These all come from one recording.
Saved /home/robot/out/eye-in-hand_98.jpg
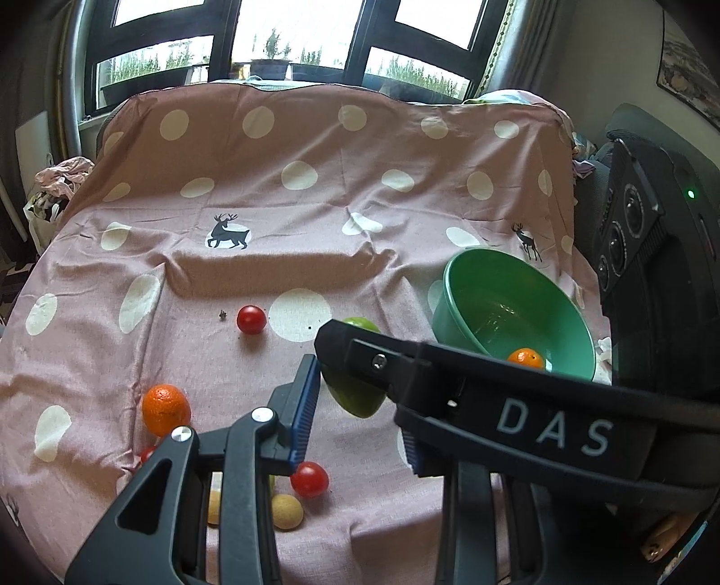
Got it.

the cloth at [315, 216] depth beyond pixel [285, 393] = 32 centimetres
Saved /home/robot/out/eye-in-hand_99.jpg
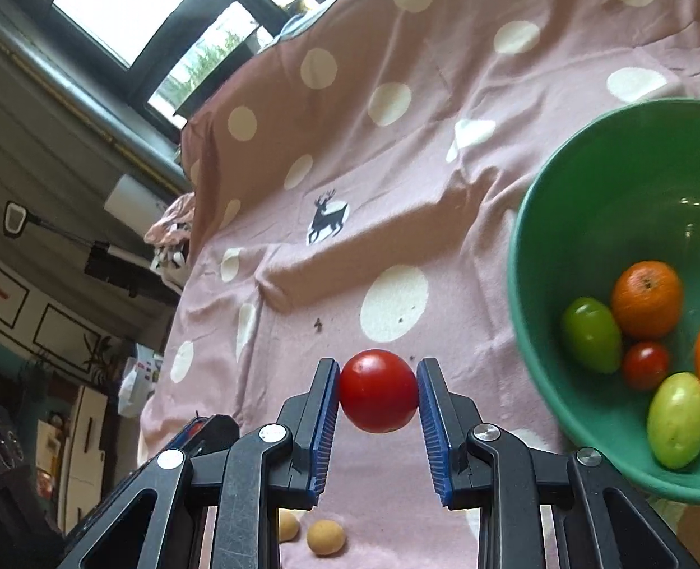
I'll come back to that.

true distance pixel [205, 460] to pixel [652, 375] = 19 centimetres
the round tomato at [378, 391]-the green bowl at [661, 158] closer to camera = the round tomato
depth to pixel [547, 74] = 29 centimetres
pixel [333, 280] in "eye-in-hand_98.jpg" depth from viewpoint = 32 centimetres
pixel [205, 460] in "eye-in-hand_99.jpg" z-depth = 7 centimetres
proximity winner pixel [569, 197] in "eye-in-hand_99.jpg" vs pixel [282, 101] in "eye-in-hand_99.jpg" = pixel [569, 197] in "eye-in-hand_99.jpg"
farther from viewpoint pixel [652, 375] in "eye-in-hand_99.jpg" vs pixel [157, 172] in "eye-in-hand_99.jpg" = pixel [157, 172] in "eye-in-hand_99.jpg"
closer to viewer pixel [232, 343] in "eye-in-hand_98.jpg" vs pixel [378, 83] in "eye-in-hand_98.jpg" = pixel [232, 343] in "eye-in-hand_98.jpg"
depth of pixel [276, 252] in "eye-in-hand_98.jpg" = 30 centimetres
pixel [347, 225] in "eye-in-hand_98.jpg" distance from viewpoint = 40 centimetres
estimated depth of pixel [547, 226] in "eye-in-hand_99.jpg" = 16 centimetres
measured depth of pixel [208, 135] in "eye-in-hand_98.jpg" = 42 centimetres
